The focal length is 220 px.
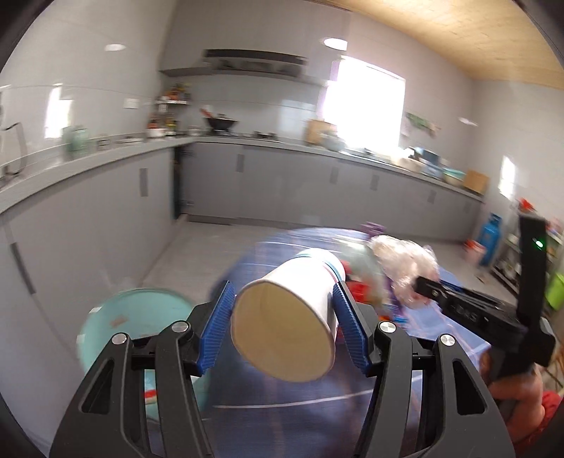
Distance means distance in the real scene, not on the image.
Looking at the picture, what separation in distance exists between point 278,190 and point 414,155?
149.3 cm

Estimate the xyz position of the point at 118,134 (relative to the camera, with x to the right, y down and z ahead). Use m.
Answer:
(-1.241, -0.734, 1.172)

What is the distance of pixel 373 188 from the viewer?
6.266 ft

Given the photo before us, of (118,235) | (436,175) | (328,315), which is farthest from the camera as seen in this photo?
(436,175)

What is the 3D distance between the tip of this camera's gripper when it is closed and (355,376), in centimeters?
18.9

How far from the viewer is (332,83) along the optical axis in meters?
1.723

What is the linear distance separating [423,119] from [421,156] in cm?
57.3

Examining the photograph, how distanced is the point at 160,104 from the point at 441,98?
3453 mm

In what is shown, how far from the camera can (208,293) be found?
44.72 inches

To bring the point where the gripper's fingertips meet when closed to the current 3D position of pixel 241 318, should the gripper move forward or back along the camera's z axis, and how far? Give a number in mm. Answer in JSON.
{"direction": "back", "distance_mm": 20}

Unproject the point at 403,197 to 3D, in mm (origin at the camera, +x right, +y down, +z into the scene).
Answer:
(1238, -350, 1978)

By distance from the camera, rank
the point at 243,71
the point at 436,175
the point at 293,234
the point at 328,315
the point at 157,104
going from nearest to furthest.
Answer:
1. the point at 328,315
2. the point at 293,234
3. the point at 157,104
4. the point at 243,71
5. the point at 436,175

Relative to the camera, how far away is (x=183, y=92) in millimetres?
1702

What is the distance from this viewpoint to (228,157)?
1.681 m

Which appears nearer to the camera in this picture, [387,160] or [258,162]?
[258,162]

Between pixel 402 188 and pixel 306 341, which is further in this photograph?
pixel 402 188

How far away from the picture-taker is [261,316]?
10.8cm

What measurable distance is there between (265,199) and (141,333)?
162.0cm

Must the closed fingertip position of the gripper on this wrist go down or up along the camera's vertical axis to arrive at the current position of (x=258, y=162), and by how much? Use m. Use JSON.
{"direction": "up", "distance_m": 0.608}

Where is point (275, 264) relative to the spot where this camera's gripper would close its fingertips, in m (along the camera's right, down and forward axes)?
(-0.013, 0.029, 0.300)

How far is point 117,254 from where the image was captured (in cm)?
73.6

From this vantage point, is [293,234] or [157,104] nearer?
[293,234]

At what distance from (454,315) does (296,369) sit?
12.5cm

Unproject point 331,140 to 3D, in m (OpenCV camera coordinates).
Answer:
(0.440, -0.812, 1.790)

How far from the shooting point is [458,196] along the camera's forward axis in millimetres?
2031

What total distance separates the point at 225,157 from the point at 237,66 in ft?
3.347

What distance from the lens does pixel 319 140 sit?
2.103m
